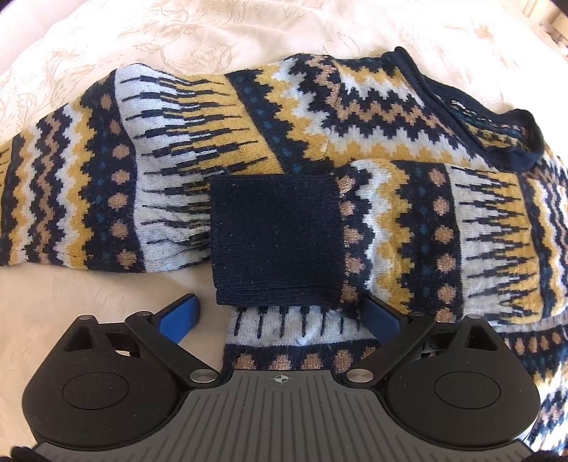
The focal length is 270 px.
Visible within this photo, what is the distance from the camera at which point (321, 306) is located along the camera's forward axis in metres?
0.120

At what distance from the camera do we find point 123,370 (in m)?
0.056

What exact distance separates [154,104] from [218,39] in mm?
112

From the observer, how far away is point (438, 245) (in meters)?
0.127

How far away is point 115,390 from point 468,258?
0.562ft

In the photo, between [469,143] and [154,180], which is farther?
[469,143]

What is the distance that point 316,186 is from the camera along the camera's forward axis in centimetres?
13.0

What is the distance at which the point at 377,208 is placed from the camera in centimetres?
13.0

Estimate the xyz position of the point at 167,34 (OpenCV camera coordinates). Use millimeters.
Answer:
(-113, -203, 187)

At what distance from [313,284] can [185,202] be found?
77 millimetres

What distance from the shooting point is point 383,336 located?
9.6 centimetres

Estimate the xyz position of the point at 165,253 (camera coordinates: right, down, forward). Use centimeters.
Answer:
(-5.8, 0.8, 12.5)

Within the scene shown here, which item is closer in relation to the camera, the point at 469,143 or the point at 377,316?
the point at 377,316

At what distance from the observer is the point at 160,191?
128 millimetres

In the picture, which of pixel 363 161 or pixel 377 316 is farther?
pixel 363 161

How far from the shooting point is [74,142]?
5.01 inches

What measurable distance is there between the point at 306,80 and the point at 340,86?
0.023 metres
